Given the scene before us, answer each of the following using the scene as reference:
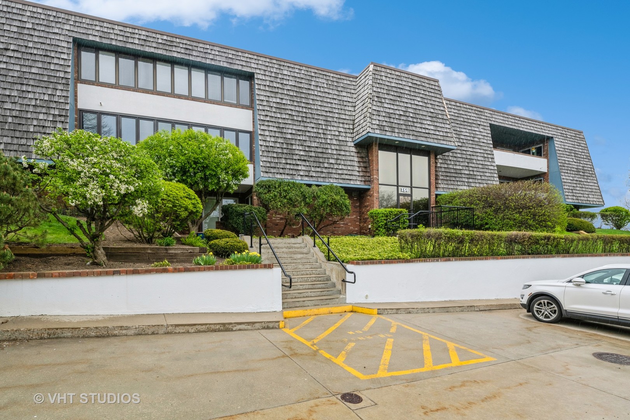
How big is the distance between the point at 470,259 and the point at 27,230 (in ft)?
37.6

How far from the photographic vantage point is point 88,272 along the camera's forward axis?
23.3 ft

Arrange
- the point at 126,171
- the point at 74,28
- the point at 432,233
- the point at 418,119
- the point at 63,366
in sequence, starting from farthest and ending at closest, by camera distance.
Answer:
1. the point at 418,119
2. the point at 74,28
3. the point at 432,233
4. the point at 126,171
5. the point at 63,366

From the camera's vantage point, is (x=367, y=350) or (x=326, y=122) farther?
(x=326, y=122)

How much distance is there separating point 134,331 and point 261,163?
10.4 metres

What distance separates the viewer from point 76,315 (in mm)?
6934

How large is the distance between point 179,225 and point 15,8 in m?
11.0

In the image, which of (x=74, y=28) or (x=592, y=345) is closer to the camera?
(x=592, y=345)

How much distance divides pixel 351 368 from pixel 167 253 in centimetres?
668

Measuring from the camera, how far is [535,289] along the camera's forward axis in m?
8.95

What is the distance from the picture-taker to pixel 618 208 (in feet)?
82.2

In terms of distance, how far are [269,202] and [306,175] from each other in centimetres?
264

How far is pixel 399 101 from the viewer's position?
1823 centimetres

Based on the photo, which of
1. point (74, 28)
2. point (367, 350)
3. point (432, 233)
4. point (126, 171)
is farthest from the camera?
point (74, 28)

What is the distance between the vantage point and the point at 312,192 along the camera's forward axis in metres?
15.3

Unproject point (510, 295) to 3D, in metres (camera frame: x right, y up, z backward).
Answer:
(6.11, -2.68, -11.58)

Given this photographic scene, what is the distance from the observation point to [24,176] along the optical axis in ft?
23.9

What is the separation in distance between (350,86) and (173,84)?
8.82 m

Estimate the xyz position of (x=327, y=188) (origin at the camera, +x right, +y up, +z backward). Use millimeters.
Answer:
(530, 889, -15531)

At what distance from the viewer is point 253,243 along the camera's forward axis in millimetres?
12727

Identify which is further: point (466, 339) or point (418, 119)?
point (418, 119)

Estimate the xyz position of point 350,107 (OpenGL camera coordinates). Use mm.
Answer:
(1841, 5244, -18953)

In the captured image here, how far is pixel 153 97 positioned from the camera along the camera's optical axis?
1562cm
